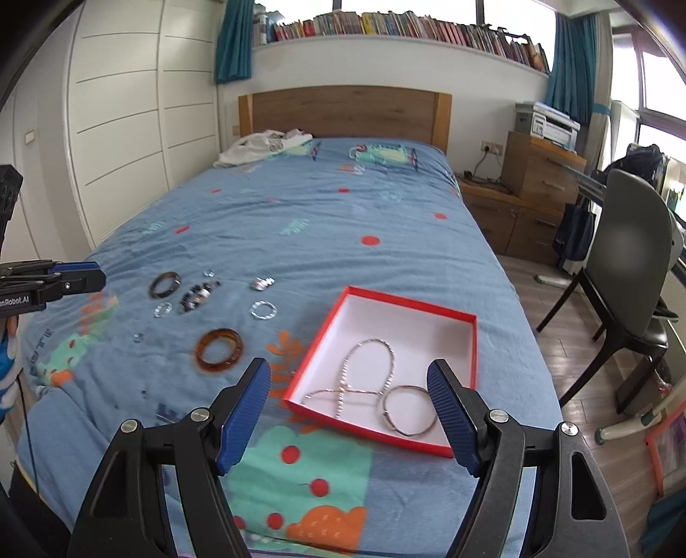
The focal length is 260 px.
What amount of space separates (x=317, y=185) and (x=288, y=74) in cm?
132.3

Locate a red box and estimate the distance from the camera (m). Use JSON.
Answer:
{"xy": [412, 303], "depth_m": 0.383}

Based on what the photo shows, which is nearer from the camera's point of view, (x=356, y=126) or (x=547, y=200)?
(x=547, y=200)

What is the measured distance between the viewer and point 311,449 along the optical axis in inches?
9.78

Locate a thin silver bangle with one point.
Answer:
(410,410)

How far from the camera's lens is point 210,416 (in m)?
0.063

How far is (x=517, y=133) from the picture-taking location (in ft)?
4.128

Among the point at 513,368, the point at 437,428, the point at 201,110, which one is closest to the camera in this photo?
the point at 437,428

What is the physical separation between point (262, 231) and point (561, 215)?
180.0cm

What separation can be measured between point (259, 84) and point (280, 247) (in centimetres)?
183.0

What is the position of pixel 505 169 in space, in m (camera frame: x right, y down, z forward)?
(1.121, -0.884, 1.511)

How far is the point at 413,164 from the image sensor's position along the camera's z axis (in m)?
1.244

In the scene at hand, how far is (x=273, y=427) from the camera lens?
0.884ft

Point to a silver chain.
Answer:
(344, 375)

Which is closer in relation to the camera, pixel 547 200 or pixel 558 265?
pixel 547 200

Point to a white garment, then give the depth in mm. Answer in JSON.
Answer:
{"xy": [262, 146], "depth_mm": 1361}

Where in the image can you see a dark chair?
(626, 258)

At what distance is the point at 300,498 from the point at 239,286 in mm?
369

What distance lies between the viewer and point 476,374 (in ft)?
0.913

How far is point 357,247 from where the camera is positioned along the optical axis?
0.585 metres

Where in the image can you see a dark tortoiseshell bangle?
(155,289)

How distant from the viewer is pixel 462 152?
157.1 centimetres

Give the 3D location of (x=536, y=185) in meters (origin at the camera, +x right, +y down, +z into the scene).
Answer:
(1.164, -0.670, 1.243)
